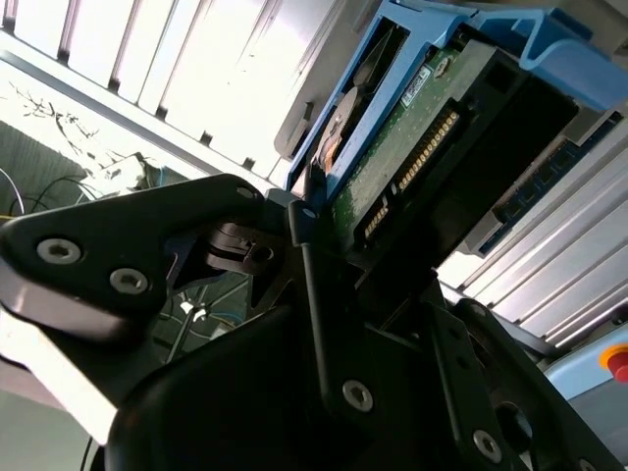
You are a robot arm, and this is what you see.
If I'm looking through this camera, how far away is the spot at pixel (492, 290)? Tell me briefly.
Looks like 0.386 metres.
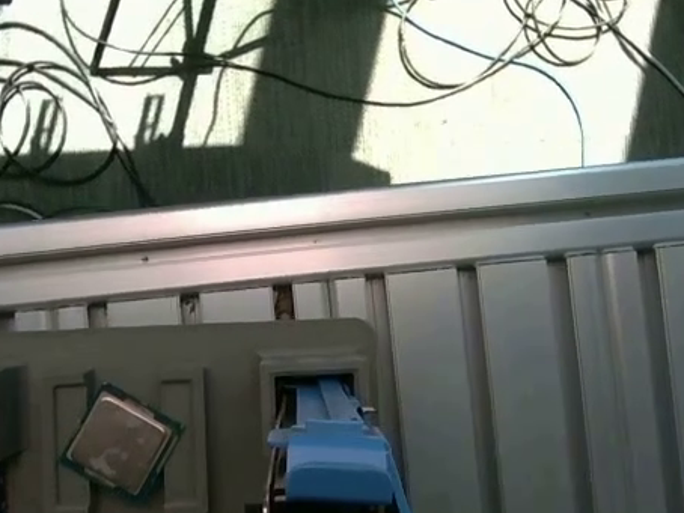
If I'm looking through this camera, how far away is the spot at pixel (140, 101)? Tell me briefly.
Looks like 1.094 metres.
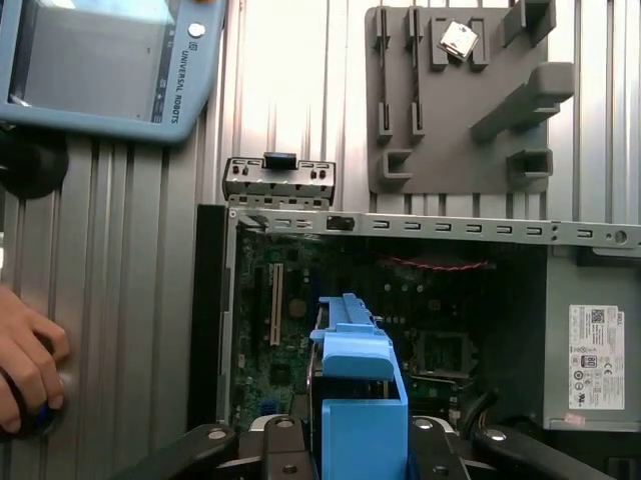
If I'm looking through this camera, how far away is the grey power supply at (590, 339)? Tell me briefly.
Looks like 0.294 metres.
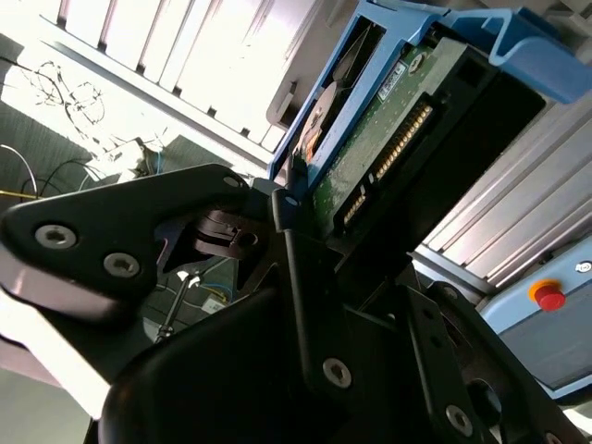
If I'm looking through this camera, how far away is the spot at pixel (135, 43)? Tell me briefly.
Looks like 0.349 metres.
